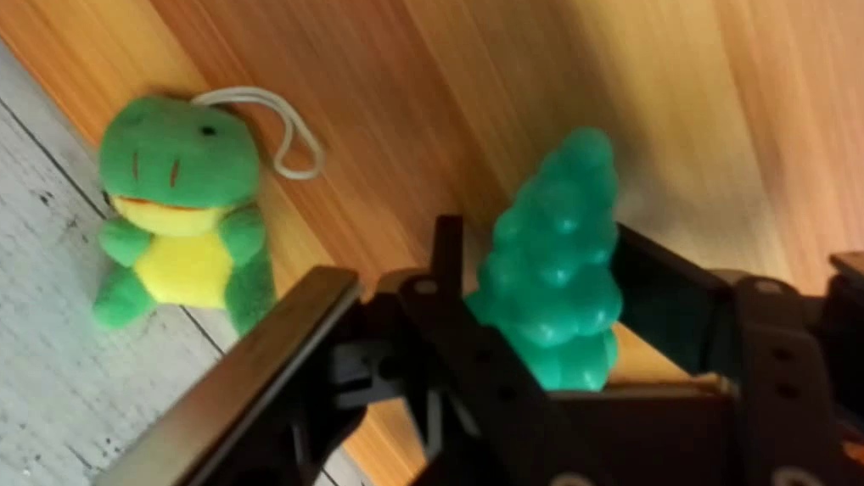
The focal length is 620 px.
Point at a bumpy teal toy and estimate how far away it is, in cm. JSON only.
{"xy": [562, 288], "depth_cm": 13.1}
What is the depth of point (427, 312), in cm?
11.5
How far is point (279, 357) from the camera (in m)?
0.10
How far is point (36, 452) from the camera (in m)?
0.15
